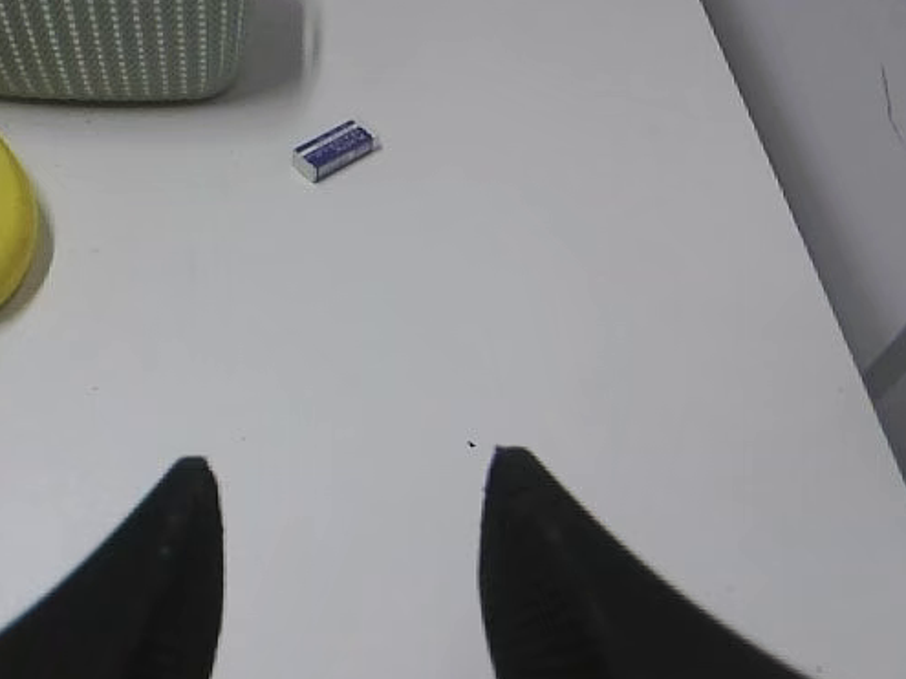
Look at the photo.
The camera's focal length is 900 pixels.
- With the camera turning rightward, would whatever is at the centre of the current view leave the shot later or earlier than the basket at (22,13)?
a: later
b: earlier
- a
- Does the left side of the frame lie nearer to the basket at (22,13) than the right side does?
a: no
b: yes
- b
